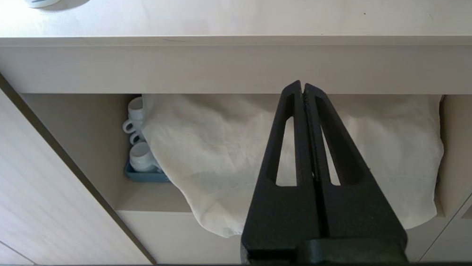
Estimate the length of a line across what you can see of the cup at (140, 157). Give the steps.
Actual size ~ 7.6 cm
Endpoints: (134, 145), (148, 172)
Apparent size = sqrt((148 - 134)**2 + (172 - 145)**2) = 30 px
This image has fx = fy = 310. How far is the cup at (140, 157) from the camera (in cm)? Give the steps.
Distance = focal length * actual size / apparent size = 310 * 7.6 / 30 = 78.5 cm
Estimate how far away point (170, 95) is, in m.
0.727
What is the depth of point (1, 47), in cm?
41.6
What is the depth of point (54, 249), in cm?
90.2
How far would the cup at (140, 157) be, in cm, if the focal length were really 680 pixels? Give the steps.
Distance = focal length * actual size / apparent size = 680 * 7.6 / 30 = 172.3 cm
